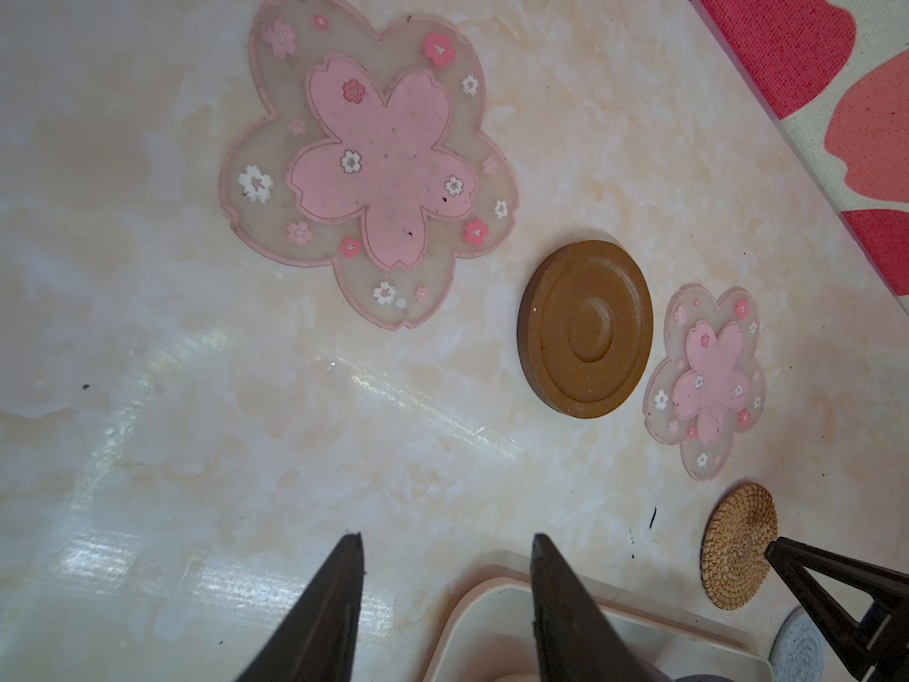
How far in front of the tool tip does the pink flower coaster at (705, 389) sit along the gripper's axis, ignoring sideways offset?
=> 19.8 centimetres
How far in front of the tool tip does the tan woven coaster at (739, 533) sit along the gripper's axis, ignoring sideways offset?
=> 16.6 centimetres
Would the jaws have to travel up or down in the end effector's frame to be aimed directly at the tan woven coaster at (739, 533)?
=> down
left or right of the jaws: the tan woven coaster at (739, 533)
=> right
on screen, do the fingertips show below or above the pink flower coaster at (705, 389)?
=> below
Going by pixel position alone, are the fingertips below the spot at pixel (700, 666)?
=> no
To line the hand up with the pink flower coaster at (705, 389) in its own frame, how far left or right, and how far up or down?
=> 21.9 centimetres right, then 9.2 centimetres down
